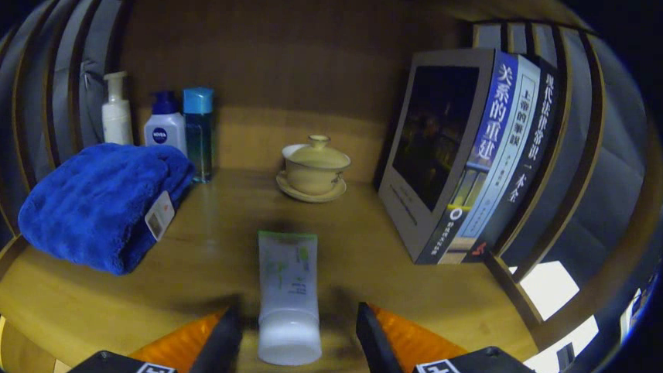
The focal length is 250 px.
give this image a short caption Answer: gripper facing a tube on a wooden shelf
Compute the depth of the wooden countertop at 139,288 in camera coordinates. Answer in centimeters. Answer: 15.5 centimetres
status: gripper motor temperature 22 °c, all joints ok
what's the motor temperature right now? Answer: the gripper motor is at 22 °c.
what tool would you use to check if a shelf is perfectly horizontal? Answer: a spirit level
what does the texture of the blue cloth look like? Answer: it looks soft and fluffy, like a plush towel.
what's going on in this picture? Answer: a gripper is reaching toward a white tube on a wooden surface, with a blue towel, some bottles, a lidded cup and a few books around it.
